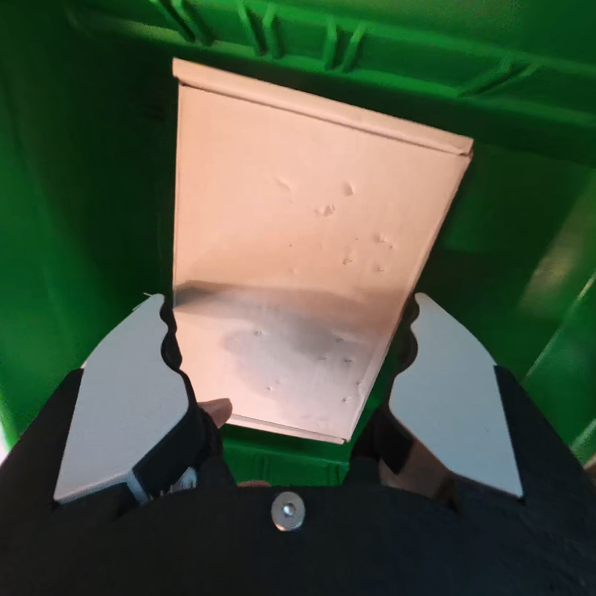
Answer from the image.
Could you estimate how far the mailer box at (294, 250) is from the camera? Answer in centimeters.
11.8

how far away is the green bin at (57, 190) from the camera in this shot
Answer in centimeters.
10.5

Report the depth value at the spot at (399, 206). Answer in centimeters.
11.0

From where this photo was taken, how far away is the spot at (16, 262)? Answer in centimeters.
9.5

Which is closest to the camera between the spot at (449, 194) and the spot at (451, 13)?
spot at (451, 13)

